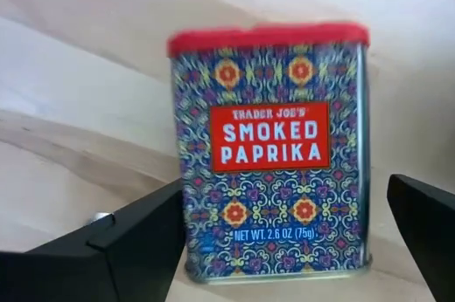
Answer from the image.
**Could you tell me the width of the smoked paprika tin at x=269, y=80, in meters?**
0.056

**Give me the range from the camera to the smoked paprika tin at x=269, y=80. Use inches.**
3.2

